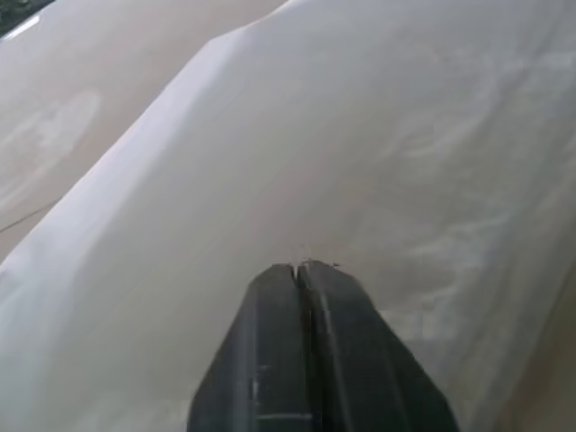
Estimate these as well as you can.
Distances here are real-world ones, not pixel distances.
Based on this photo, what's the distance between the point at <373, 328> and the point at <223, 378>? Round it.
0.02 meters

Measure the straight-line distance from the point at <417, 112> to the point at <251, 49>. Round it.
0.07 meters

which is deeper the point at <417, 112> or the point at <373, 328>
The point at <417, 112>

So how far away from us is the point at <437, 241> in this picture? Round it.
0.11 meters

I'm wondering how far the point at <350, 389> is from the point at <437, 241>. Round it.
0.05 meters

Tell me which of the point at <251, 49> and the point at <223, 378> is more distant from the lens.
The point at <251, 49>

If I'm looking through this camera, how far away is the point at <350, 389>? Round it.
0.06 meters

